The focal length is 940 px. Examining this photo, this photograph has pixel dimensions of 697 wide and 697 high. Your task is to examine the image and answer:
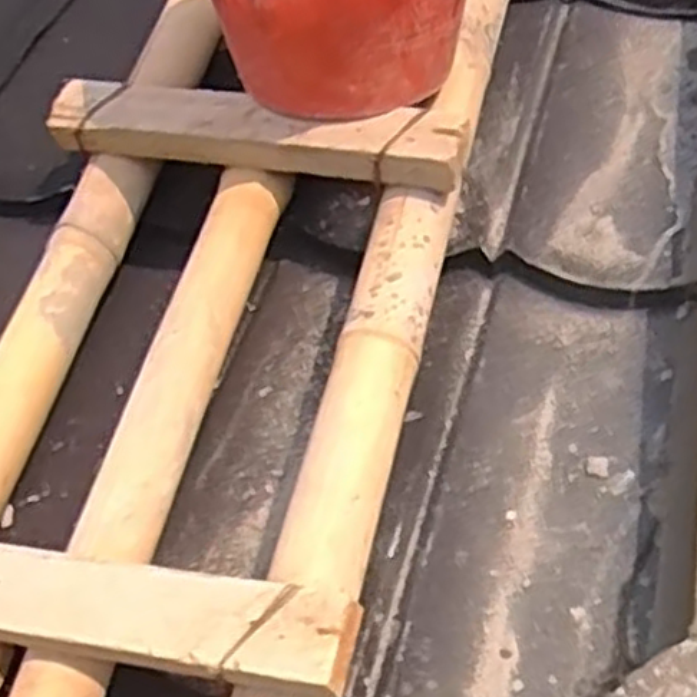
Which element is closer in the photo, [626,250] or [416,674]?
[416,674]

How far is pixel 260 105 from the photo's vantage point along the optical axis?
0.78m

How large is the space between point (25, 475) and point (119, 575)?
20.1 cm

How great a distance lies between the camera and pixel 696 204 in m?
0.79

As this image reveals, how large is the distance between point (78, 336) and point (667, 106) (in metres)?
0.57

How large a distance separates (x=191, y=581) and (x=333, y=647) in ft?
0.33

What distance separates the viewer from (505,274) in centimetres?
79.0

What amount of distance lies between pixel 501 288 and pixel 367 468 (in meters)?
0.23

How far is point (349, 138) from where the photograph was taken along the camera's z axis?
75.7cm

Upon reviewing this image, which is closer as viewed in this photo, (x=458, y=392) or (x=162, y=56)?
(x=458, y=392)

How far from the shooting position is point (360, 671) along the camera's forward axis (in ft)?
2.04

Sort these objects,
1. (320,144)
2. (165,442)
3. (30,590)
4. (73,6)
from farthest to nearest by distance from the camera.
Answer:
(73,6)
(320,144)
(165,442)
(30,590)

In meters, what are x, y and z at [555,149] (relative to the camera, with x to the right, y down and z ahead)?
(0.190, -0.182, 0.849)

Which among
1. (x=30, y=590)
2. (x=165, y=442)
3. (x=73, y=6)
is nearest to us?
(x=30, y=590)

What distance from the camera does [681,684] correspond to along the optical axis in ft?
1.76

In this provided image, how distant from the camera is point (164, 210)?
874 mm

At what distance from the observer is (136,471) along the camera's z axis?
2.169 feet

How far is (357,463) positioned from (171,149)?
0.33 metres

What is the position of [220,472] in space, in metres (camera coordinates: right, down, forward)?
(-0.099, 0.096, 0.732)

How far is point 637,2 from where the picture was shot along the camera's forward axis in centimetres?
94.3

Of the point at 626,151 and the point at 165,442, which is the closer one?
the point at 165,442

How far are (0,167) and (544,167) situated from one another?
52.7 cm

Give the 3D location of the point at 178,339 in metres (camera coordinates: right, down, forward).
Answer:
(-0.128, -0.007, 0.717)
